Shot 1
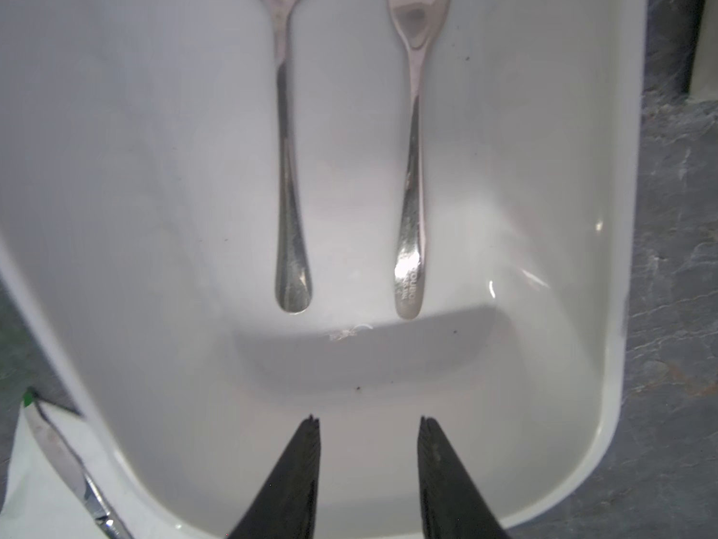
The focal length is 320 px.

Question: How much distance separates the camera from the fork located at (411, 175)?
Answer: Somewhere near 13.7cm.

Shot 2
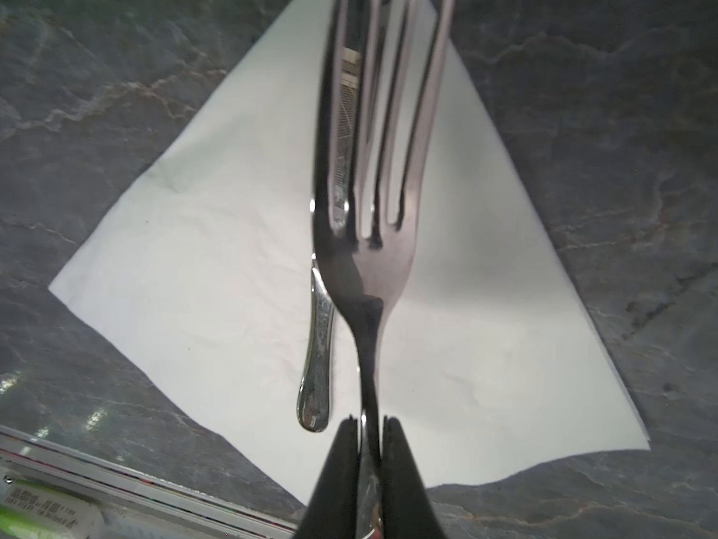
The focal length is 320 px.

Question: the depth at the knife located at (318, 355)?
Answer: 14.7cm or so.

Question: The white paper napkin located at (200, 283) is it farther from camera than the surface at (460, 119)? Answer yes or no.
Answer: yes

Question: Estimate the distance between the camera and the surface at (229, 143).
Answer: Approximately 10.5cm.

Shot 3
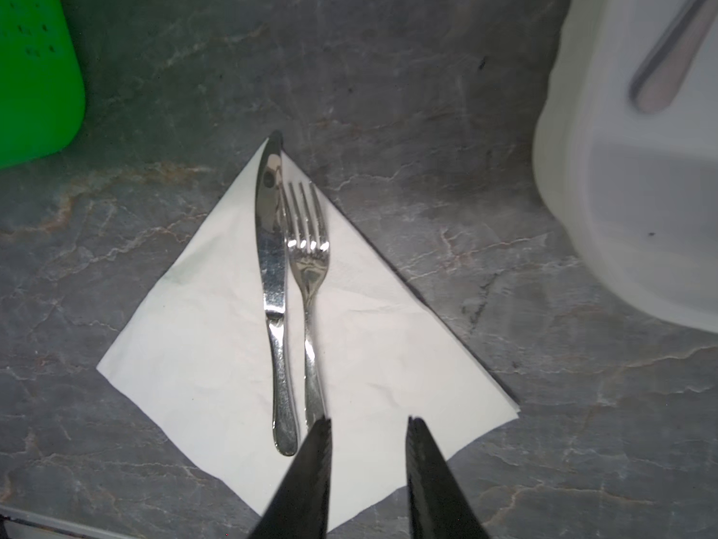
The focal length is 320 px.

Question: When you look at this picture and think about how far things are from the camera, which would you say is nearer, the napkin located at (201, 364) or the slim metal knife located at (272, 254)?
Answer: Looks like the slim metal knife.

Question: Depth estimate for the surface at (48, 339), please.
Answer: Close to 23.5cm.

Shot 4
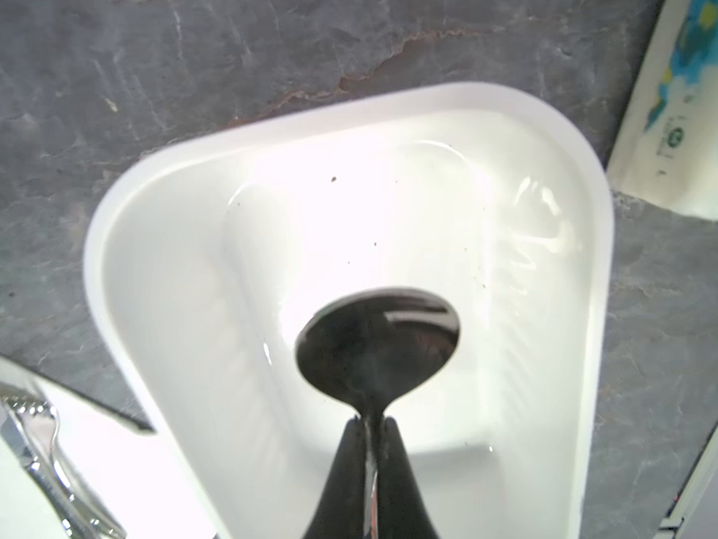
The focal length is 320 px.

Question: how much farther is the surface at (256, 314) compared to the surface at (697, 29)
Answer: 8.1cm behind.

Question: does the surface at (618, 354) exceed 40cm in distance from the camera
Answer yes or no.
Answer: no

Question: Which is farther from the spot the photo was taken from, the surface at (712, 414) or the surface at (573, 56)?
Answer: The surface at (712, 414), I'd say.

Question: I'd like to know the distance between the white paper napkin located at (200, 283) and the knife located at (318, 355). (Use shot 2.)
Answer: ~5.8cm

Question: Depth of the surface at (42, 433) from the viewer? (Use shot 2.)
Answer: Looks like 25.2cm.

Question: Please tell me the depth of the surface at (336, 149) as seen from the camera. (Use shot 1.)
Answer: Roughly 13.5cm from the viewpoint.

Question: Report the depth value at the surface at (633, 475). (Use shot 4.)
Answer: 24.5cm, roughly.

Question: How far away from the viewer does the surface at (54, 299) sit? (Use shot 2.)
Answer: Looks like 16.8cm.

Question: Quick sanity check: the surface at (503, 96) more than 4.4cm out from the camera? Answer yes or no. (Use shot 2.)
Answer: yes

